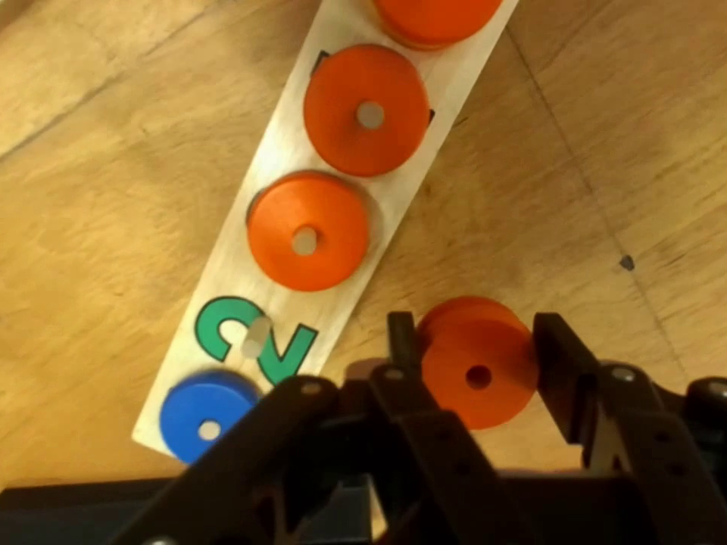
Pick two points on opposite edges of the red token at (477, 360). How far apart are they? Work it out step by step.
True span ≈ 3.9 cm
Edges: (466, 296), (490, 428)
Apparent span = sqrt((490 - 466)^2 + (428 - 296)^2) = 134 px
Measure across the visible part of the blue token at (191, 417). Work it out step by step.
True span ≈ 3.6 cm
Edges: (164, 443), (237, 374)
Apparent span = sqrt((237 - 164)^2 + (443 - 374)^2) = 100 px
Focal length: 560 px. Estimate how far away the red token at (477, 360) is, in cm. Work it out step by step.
Distance from the camera = focal length * true span / apparent span = 560 * 3.9 / 134 = 16.3 cm
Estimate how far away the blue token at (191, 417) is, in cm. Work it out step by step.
Distance from the camera = focal length * true span / apparent span = 560 * 3.6 / 100 = 20.2 cm
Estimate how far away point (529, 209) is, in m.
0.202
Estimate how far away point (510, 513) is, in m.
0.077
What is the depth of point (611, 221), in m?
0.204
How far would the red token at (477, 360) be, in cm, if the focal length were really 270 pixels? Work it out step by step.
Distance from the camera = focal length * true span / apparent span = 270 * 3.9 / 134 = 7.9 cm
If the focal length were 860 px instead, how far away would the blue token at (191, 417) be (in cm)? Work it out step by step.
Distance from the camera = focal length * true span / apparent span = 860 * 3.6 / 100 = 31.0 cm
